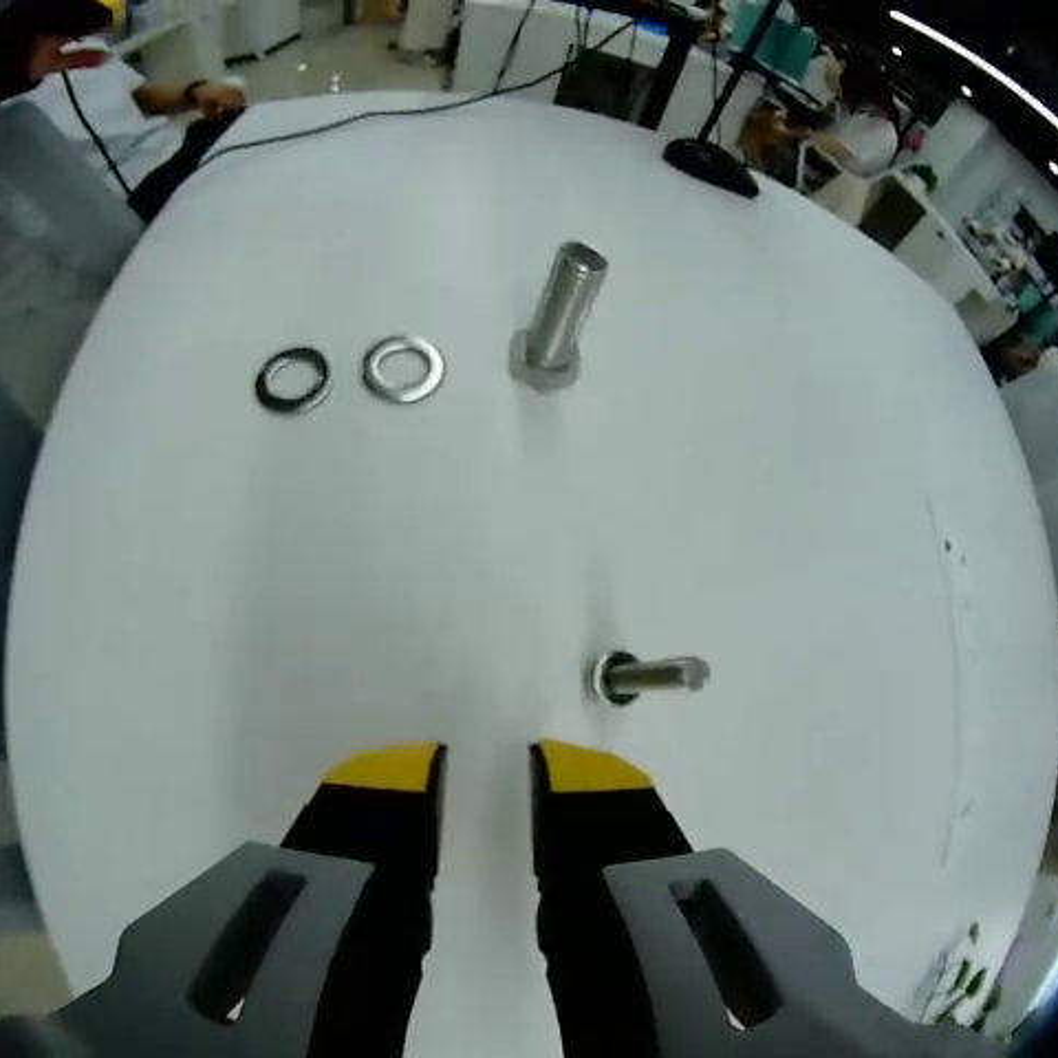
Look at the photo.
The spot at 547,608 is 0 centimeters above the table.
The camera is 16 centimeters above the table.
